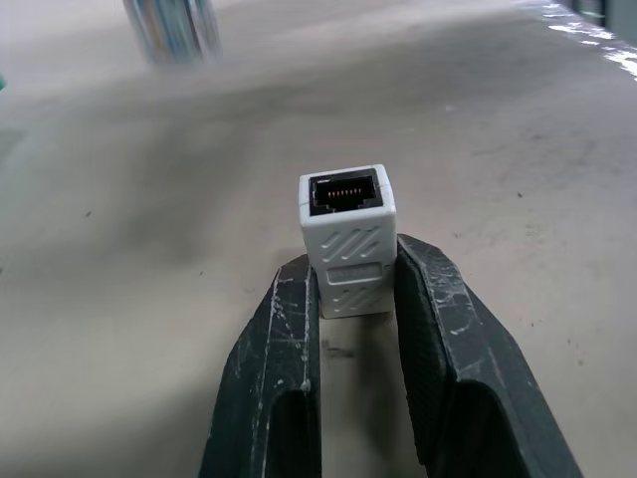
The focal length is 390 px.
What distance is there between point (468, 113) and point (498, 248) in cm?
7.3

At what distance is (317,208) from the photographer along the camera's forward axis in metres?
0.09

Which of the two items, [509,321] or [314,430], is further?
[509,321]

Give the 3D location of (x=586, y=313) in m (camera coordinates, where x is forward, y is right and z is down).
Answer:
(0.094, 0.065, 0.018)

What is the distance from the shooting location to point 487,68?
0.606 ft

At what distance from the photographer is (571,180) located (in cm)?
12.6

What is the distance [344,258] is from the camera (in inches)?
3.45

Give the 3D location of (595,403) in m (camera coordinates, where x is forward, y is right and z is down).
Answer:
(0.079, 0.057, 0.034)

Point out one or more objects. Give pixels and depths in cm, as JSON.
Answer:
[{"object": "white coupler", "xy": [347, 234], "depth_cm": 8.4}]

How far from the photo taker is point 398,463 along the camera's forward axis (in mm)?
77

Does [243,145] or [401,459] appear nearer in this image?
[401,459]

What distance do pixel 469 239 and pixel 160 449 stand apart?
0.10 m

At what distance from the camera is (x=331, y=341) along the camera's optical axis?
0.10m

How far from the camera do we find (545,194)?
4.84 inches

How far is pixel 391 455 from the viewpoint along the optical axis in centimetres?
7.8

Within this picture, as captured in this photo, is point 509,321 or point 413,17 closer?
point 509,321

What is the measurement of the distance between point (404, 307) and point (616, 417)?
0.153ft

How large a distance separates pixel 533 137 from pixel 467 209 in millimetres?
49
